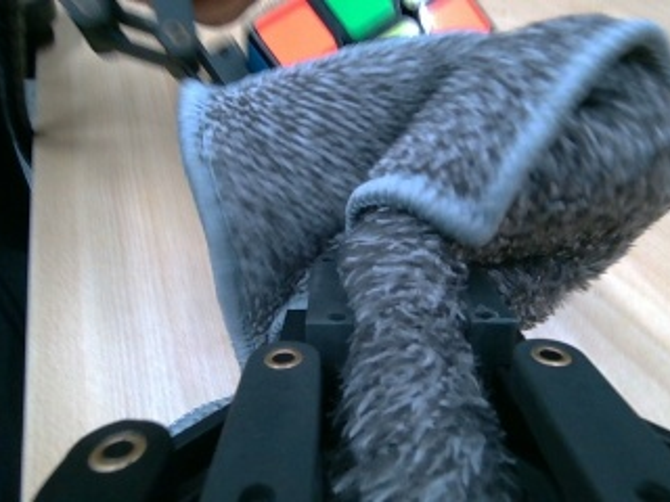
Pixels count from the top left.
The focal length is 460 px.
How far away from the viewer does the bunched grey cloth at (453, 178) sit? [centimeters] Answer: 8.1 centimeters
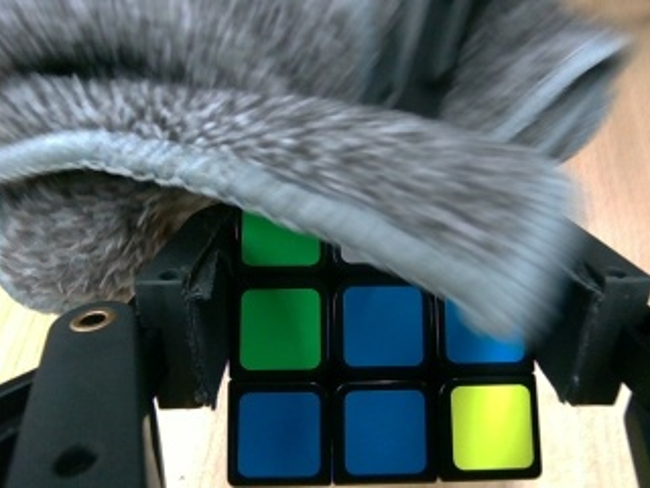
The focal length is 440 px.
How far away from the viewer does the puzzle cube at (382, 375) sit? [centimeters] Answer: 8.5 centimeters
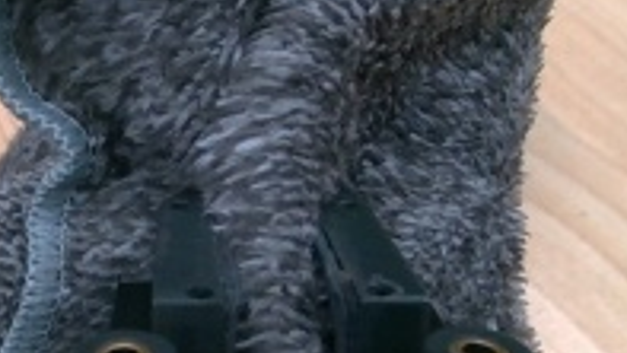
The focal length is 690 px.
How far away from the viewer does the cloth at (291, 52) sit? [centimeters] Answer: 9.5 centimeters
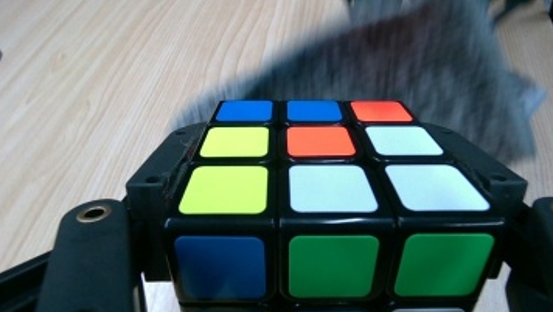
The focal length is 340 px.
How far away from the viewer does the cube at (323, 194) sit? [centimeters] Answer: 6.8 centimeters
